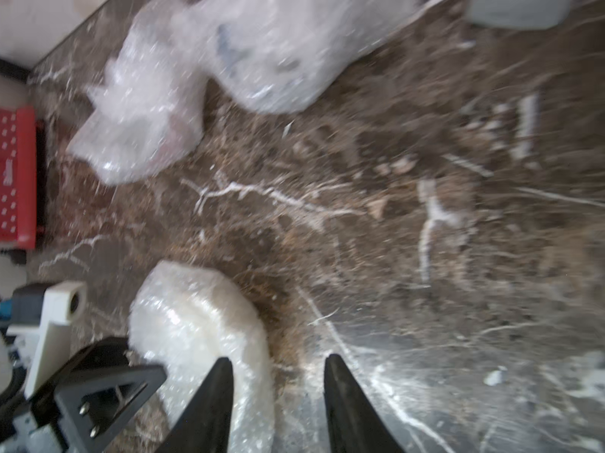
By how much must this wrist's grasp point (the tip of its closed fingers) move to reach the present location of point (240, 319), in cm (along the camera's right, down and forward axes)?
(-4.1, 1.9, 10.3)

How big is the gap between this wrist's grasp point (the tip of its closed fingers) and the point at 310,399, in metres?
0.171

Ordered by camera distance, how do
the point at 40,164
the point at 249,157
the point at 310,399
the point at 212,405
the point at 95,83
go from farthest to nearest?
the point at 40,164 → the point at 95,83 → the point at 249,157 → the point at 310,399 → the point at 212,405

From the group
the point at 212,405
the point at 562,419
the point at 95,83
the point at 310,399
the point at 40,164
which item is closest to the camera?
the point at 212,405

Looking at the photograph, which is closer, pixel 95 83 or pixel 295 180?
pixel 295 180

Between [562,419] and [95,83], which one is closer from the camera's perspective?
[562,419]

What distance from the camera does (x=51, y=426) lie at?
0.184 metres

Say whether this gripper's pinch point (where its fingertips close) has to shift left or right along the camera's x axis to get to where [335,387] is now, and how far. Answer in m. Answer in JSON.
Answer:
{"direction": "right", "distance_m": 0.019}

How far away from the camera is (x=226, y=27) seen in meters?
0.181

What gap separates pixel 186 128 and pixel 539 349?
317mm

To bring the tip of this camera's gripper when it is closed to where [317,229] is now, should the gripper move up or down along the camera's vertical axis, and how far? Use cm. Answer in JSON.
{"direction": "up", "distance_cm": 4.8}

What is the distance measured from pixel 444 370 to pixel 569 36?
8.34 inches

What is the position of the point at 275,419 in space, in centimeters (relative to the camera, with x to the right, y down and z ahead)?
(-2.8, 17.8, 25.0)

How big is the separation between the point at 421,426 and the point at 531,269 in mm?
128

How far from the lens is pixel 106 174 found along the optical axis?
0.261 m

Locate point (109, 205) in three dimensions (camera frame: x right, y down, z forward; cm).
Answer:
(-31.2, -3.2, 38.0)

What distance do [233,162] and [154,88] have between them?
3.77 inches

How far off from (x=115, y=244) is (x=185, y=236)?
6.45 inches

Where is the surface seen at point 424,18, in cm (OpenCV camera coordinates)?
(9.0, -14.5, 19.9)

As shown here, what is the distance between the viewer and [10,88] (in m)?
0.547

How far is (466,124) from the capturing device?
0.188 meters

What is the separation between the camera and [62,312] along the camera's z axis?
208mm

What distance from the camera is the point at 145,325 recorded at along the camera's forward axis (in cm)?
19.3

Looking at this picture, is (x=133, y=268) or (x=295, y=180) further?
(x=133, y=268)

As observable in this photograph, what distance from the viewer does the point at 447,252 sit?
0.630ft

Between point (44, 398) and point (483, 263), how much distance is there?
35.4cm

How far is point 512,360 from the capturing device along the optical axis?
17.7 centimetres
